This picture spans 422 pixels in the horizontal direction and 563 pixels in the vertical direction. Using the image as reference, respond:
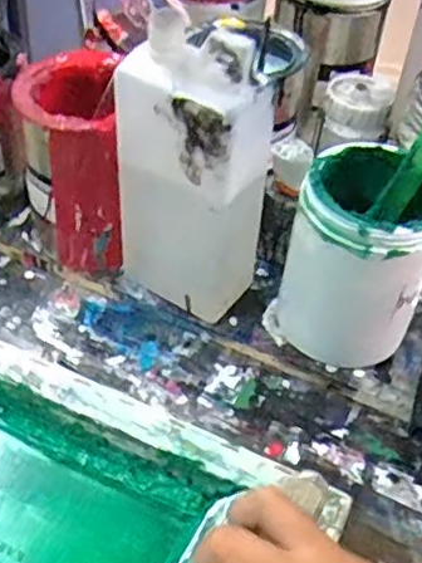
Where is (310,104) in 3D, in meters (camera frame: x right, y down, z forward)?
(0.102, -0.180, 0.734)

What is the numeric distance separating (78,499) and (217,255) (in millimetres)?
200

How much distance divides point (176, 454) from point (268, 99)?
0.23 meters

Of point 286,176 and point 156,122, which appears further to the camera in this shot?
point 286,176

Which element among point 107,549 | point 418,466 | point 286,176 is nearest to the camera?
point 107,549

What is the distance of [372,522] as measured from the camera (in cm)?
47.3

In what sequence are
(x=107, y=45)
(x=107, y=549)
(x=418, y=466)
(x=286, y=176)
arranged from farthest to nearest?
(x=107, y=45) → (x=286, y=176) → (x=418, y=466) → (x=107, y=549)

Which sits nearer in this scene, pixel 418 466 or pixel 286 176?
pixel 418 466

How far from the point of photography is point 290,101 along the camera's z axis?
612 mm

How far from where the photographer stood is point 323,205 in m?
0.46

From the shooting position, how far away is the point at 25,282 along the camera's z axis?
611mm

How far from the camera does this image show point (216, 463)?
44.6 cm

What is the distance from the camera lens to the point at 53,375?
0.49 m

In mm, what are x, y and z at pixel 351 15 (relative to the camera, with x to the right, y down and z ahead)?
(128, -243, 661)

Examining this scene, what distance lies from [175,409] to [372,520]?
6.23 inches

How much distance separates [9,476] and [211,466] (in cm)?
13.8

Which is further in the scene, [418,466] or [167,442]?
[418,466]

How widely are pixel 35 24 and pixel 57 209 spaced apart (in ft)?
5.32

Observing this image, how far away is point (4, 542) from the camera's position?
1.439ft

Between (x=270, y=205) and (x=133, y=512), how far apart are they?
0.27 meters

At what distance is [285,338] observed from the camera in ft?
1.83

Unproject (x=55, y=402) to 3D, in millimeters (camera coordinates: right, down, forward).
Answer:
(-104, 82, 478)

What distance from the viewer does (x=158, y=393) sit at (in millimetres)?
536
